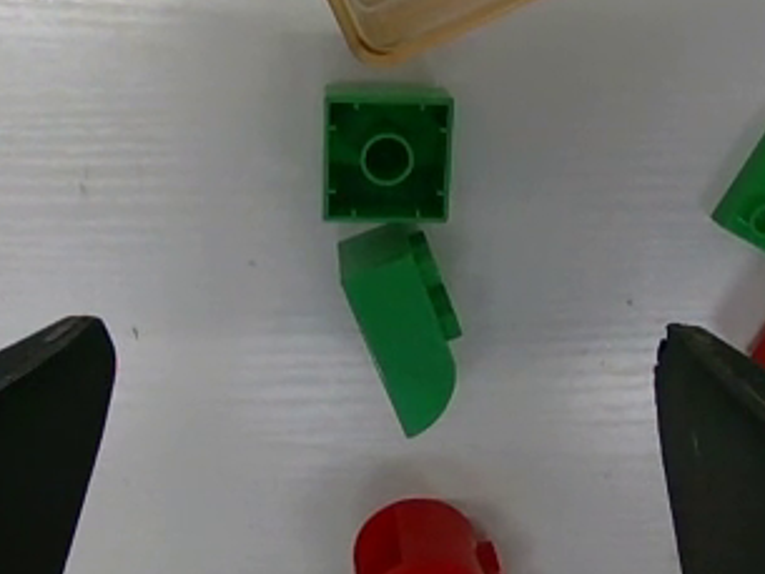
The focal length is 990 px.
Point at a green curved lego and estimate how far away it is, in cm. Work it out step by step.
Location: (397, 297)
Endpoints: (367, 343), (453, 308)
Size in the image = sqrt((453 - 367)^2 + (343 - 308)^2) = 93 px
Actual size ≈ 2.4 cm
Depth = focal length * actual size / size in the image = 990 * 2.4 / 93 = 25.5 cm
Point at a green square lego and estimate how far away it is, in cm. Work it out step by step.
Location: (387, 134)
Endpoints: (388, 86), (388, 221)
Size in the image = 221 - 86 = 135 px
Actual size ≈ 3.4 cm
Depth = focal length * actual size / size in the image = 990 * 3.4 / 135 = 24.9 cm
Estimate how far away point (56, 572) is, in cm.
13.1
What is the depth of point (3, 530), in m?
0.12
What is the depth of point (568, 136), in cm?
26.7
